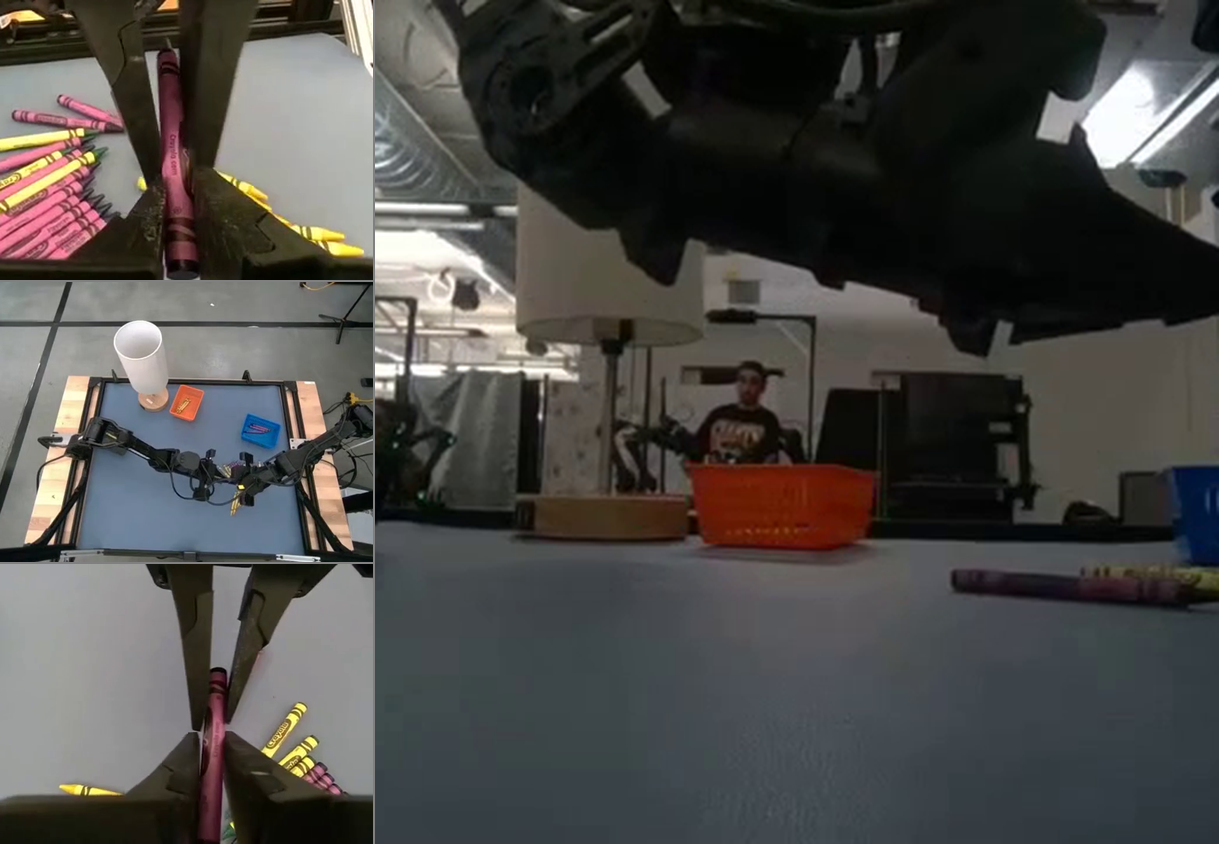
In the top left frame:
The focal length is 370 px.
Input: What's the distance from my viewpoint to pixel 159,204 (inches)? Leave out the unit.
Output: 3.2
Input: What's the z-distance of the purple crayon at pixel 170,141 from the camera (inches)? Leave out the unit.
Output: 4.4
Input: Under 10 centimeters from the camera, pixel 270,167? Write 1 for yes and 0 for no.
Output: 0
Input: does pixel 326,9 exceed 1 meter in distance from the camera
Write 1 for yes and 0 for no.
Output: 0
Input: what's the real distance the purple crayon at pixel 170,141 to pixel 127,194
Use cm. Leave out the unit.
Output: 13.4
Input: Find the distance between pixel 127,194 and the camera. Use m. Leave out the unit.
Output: 0.237
